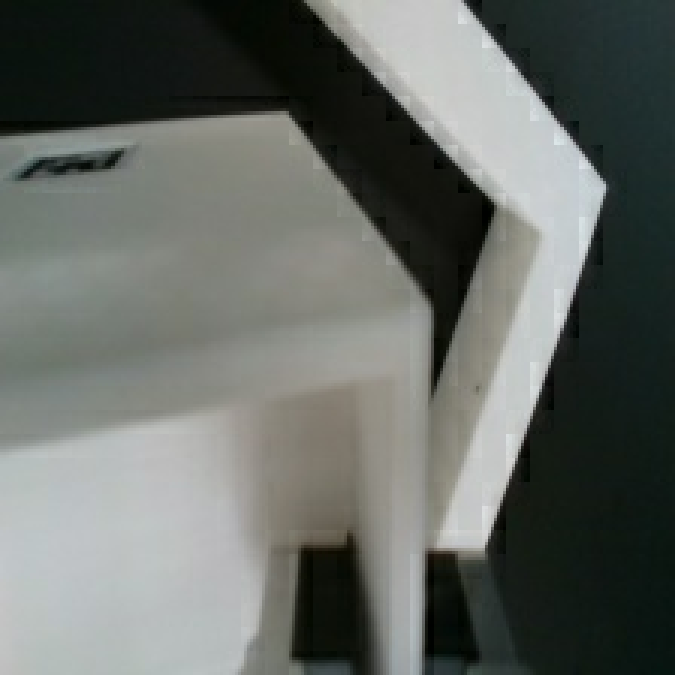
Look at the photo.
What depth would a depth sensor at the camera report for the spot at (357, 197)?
Its depth is about 17.9 cm.
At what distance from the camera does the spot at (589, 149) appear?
20.1 cm, roughly.
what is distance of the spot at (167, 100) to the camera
15.6 cm from the camera.
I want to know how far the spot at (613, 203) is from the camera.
Estimated at 20.9 cm.
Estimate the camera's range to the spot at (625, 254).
Around 21.6 cm.
